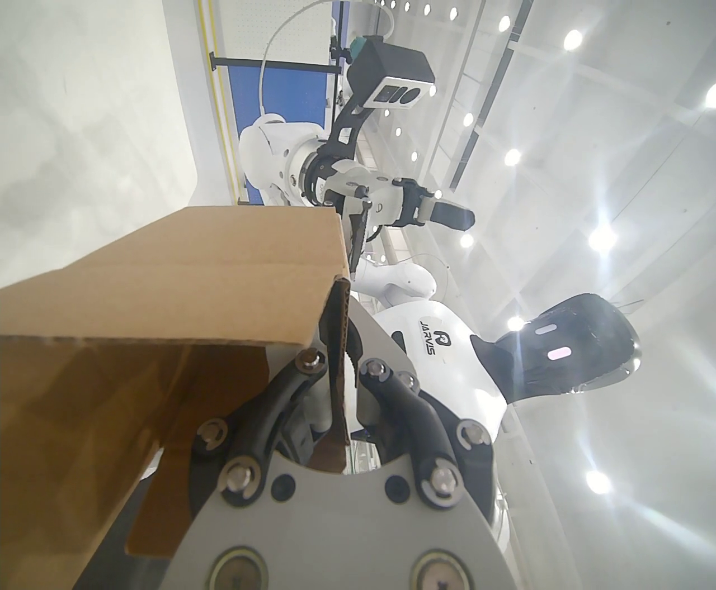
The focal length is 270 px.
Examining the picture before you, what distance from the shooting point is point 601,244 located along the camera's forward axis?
3.472m

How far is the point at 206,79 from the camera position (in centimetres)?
223.6

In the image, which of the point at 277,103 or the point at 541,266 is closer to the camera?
the point at 277,103

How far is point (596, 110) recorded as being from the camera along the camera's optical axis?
131.62 inches

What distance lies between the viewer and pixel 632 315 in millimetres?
3168

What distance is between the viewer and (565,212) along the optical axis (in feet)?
12.674

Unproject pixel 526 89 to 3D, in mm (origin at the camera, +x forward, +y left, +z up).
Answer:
(4161, -3074, 3521)

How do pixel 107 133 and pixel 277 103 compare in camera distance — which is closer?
pixel 107 133

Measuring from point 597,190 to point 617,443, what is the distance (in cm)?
330.4

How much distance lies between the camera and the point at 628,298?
3.179 m

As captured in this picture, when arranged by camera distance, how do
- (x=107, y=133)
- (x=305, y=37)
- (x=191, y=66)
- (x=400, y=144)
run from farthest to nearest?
(x=400, y=144), (x=305, y=37), (x=191, y=66), (x=107, y=133)

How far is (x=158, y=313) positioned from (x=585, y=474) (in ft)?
16.310

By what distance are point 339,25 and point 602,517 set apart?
607.3cm

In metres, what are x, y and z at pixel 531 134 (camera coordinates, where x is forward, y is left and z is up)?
(4.247, -3.162, 2.762)

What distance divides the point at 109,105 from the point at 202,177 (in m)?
2.250

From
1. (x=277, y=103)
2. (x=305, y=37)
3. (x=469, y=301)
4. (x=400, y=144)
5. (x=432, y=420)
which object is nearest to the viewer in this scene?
(x=432, y=420)

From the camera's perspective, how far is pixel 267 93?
2481mm

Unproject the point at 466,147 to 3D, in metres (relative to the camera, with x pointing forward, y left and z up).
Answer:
(5.434, -2.598, 3.181)

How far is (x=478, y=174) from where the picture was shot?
5261mm

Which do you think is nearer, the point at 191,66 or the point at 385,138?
the point at 191,66

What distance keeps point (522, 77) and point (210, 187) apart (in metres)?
5.315

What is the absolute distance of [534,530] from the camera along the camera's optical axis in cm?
354.1

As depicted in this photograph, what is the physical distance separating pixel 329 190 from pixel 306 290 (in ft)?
0.628
